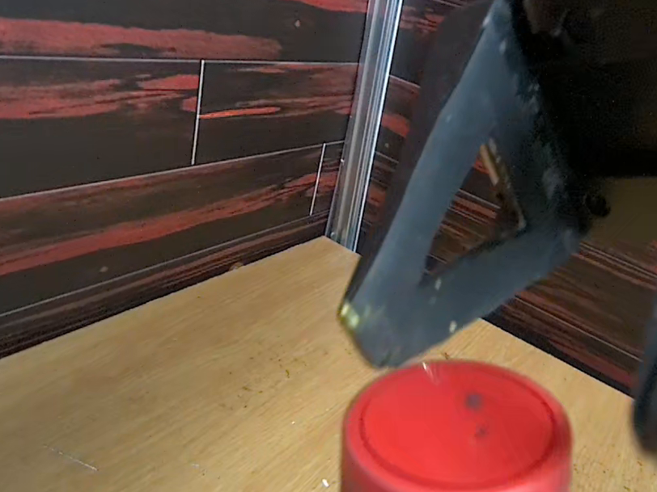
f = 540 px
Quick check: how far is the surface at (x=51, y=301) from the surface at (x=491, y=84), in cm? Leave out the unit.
56.4
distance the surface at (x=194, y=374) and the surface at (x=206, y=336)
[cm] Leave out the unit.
5.9
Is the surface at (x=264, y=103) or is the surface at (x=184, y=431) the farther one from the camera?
surface at (x=264, y=103)
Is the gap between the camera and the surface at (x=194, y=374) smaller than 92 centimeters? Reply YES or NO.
YES
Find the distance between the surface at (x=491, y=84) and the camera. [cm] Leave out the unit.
11.7
